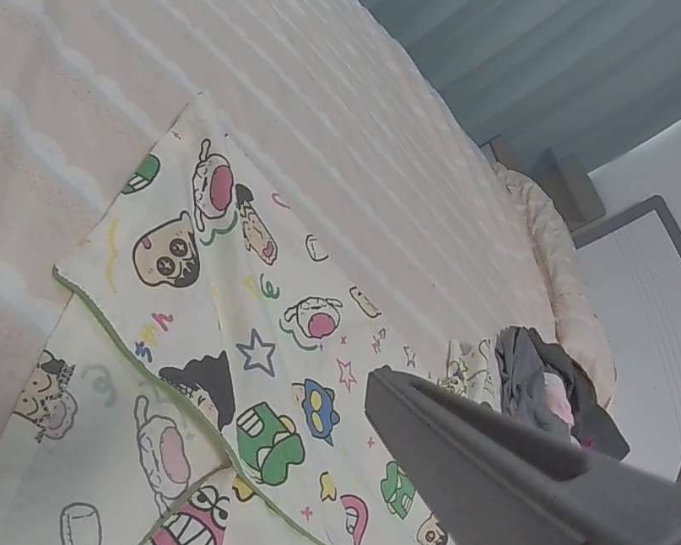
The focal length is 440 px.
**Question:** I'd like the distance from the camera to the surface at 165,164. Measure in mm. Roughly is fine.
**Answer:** 259 millimetres.

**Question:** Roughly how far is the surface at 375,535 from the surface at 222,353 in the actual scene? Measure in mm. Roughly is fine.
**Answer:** 193 millimetres.

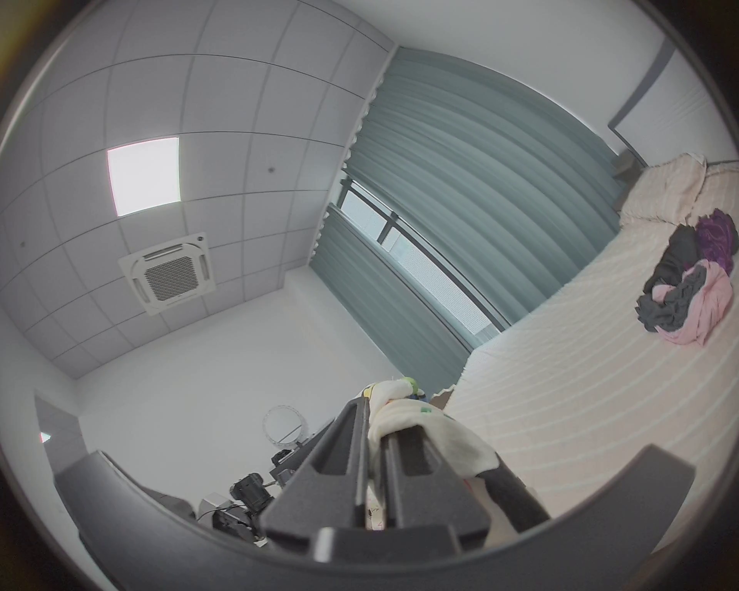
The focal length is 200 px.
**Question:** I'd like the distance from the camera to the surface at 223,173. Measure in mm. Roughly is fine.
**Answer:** 1371 millimetres.

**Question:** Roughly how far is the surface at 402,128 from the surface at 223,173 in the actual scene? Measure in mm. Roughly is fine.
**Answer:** 1764 millimetres.

